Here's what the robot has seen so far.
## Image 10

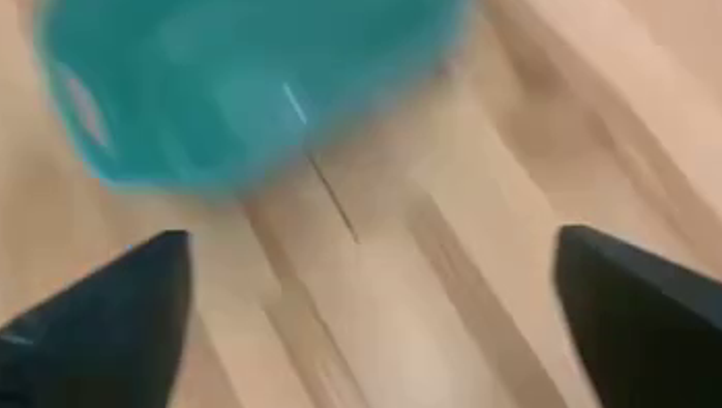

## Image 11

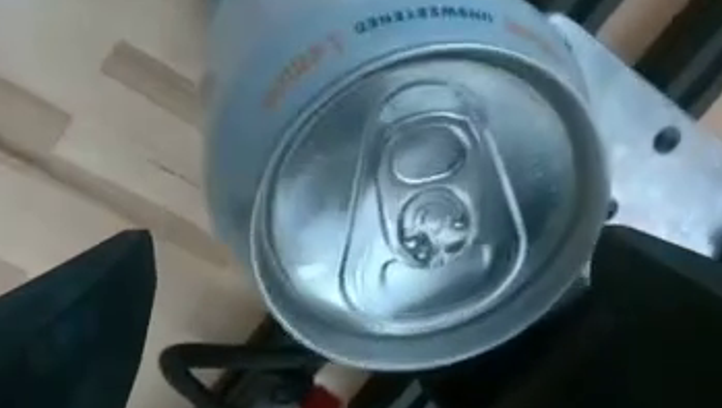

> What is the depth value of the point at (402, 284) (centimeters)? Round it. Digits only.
11
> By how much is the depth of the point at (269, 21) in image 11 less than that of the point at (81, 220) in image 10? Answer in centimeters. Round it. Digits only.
25
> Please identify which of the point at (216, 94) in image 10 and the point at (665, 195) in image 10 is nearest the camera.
point at (665, 195) in image 10
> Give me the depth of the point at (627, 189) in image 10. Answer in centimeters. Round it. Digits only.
30
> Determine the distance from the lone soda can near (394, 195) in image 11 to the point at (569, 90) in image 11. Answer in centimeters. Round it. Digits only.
3
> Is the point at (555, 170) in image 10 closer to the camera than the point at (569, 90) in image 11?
no
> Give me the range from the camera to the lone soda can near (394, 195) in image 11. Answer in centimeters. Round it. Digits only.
10
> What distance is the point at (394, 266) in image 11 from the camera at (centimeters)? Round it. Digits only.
11
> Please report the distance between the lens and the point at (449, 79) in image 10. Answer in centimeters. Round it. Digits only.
33
